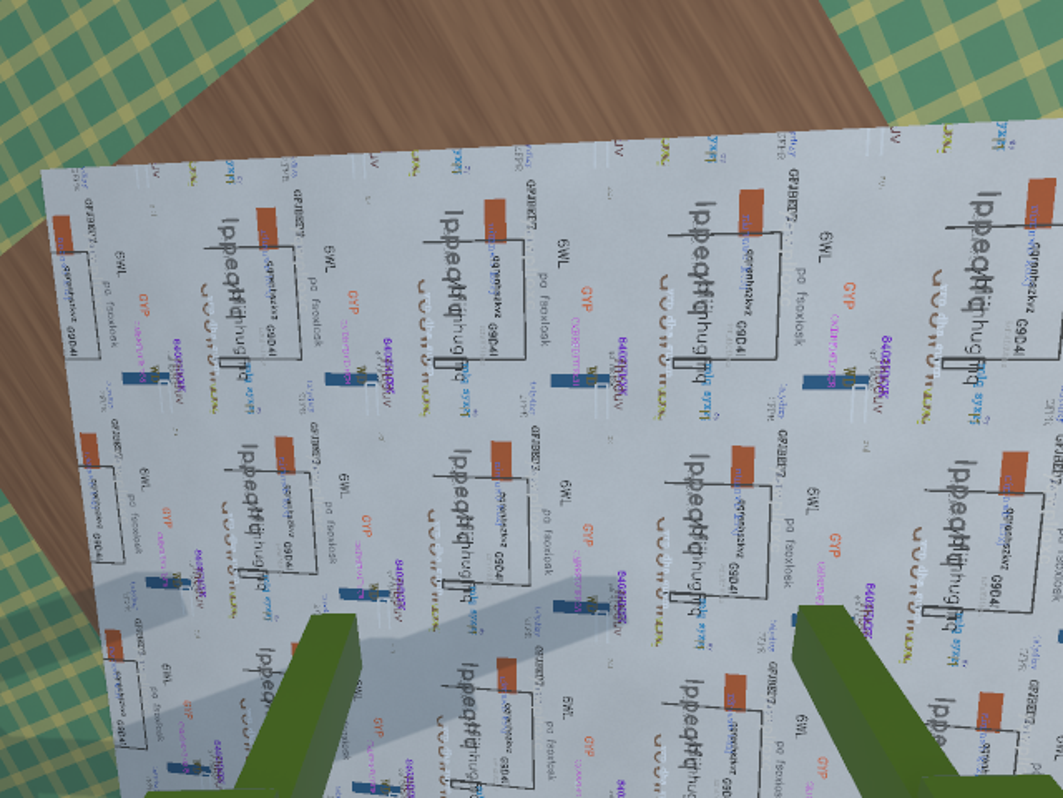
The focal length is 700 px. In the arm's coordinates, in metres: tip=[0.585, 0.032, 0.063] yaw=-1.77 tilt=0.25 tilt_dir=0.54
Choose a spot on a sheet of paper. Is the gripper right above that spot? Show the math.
Sheet of paper: pixel (573, 451)
Where the gripper would land: (592, 556)
Gap right in the image ≈ -0.005 m
Gap up in the image ≈ 0.031 m
Image right, in the arm's axes = (cos(yaw), sin(yaw)) = (cos(-1.77), sin(-1.77)) = (-0.198, -0.980)
Image up, in the arm's axes = (-sin(yaw), cos(yaw)) = (0.980, -0.198)
Move = gap right × image right + gap up × image up = -0.005 × (-0.198, -0.980) + 0.031 × (0.980, -0.198) = (0.031, -0.001) m
Target = tip + move = (0.585, 0.032) + (0.031, -0.001) = (0.616, 0.031) m
Distance to move = √(0.031² + (-0.001)²) = 0.031 m
Lined up (within 0.02 m)? 0.031 ≥ 0.02, so no
